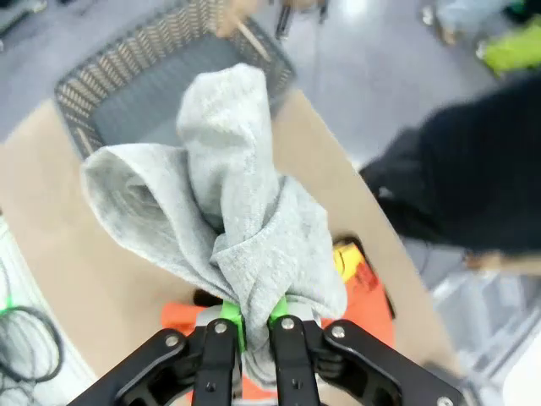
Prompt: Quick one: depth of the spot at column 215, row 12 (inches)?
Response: 17.3 in

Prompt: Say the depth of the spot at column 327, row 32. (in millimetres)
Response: 1469 mm

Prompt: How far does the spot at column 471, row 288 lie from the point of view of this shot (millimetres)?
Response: 1362 mm

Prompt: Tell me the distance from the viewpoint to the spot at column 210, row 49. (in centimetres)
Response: 48.9 cm

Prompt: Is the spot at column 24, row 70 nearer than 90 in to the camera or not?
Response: Yep

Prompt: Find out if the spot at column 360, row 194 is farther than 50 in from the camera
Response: Nope

